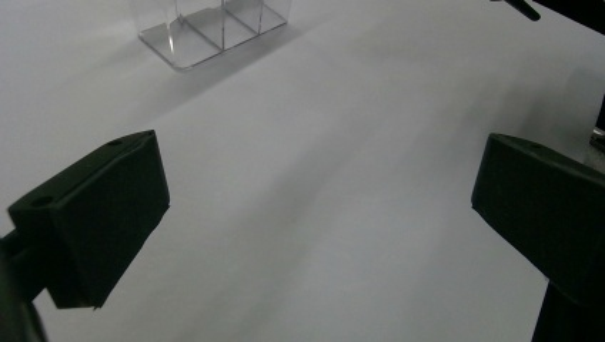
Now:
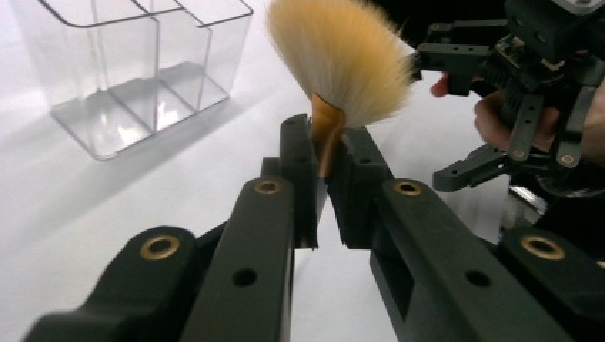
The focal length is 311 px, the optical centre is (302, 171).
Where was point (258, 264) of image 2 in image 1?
on the gripper
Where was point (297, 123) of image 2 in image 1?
moved
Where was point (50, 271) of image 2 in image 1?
hidden
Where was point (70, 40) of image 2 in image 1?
out of view
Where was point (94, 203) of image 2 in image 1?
[178, 102]
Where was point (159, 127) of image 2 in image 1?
[226, 46]
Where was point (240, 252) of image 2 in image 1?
on the gripper
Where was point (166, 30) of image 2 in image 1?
out of view
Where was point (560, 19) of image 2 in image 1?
out of view
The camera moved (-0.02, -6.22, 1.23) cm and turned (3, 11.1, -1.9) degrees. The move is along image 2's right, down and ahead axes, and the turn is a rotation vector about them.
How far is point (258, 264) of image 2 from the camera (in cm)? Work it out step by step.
Match in image 1: it moves with the camera, so can't triangulate
Depth by eye ≈ 5.7 cm
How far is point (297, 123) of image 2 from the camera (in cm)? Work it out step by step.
Match in image 1: it moved, so can't triangulate
Depth by eye ≈ 11.2 cm
